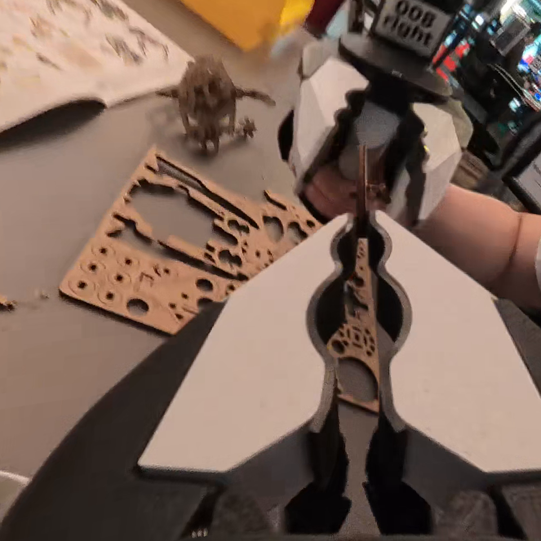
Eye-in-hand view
If I'm looking through this camera, how far away is the point at 255,129? Measure in cm. No need to be exact.
40 cm
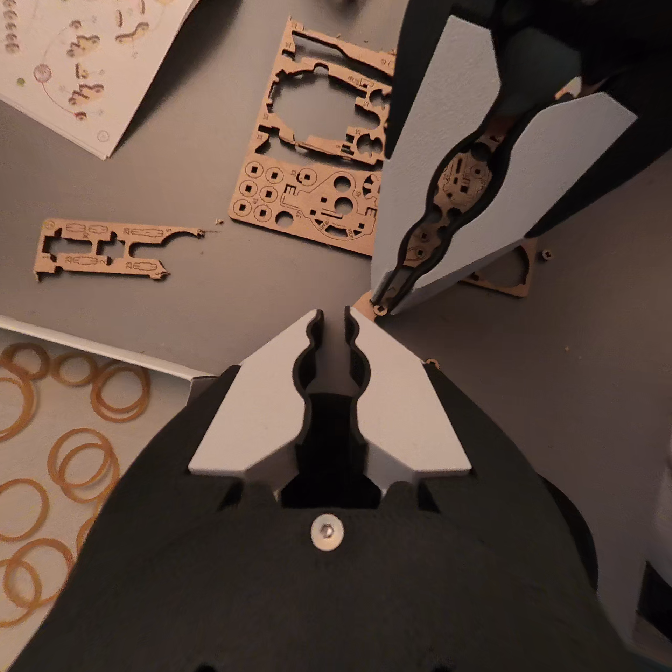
If I'm looking through this camera, how far away is the point at 0,400? Measure in cm. No need to be exact.
14 cm
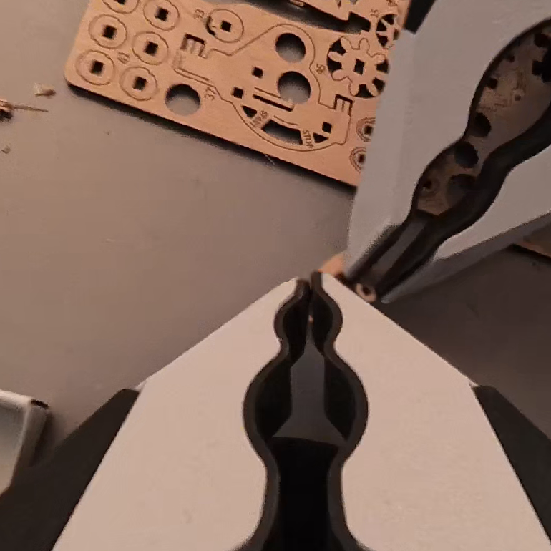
If I'm looking through this camera, how far away is the point at 190,386? Measure in cm. No need to be exact.
10 cm
